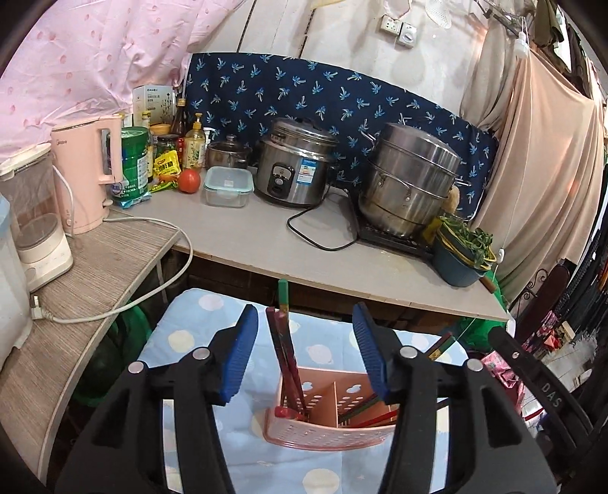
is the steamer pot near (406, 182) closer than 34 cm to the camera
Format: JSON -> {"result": false}
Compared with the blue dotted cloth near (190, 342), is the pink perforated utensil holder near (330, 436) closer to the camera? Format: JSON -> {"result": true}
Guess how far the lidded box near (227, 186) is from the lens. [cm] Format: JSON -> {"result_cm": 60.7}
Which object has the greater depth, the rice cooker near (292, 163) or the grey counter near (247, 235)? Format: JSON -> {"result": "rice cooker"}
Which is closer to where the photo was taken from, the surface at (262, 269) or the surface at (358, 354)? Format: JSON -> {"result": "surface at (358, 354)"}
